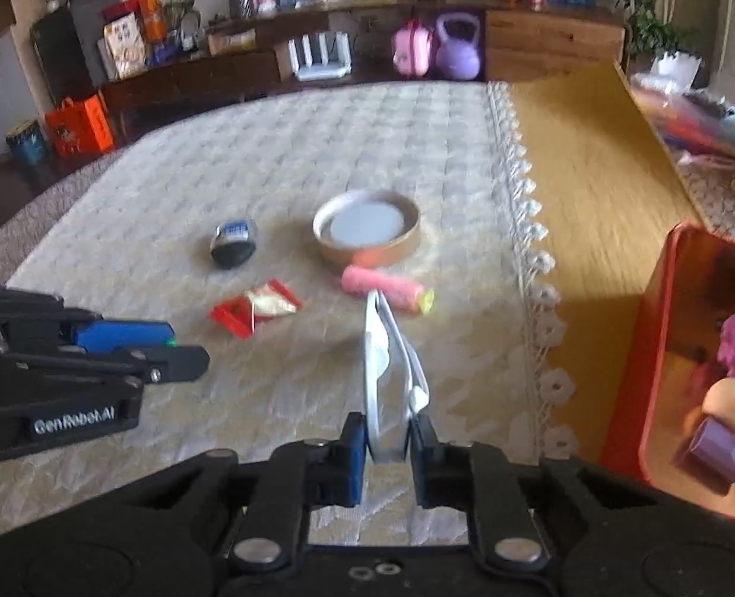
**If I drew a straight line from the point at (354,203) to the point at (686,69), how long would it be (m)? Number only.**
1.641

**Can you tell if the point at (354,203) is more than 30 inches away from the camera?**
No.

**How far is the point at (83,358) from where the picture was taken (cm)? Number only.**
13.5

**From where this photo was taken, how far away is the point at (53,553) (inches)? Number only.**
1.8

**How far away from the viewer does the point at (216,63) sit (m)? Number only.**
1.730

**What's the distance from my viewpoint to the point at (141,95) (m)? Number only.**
1.946

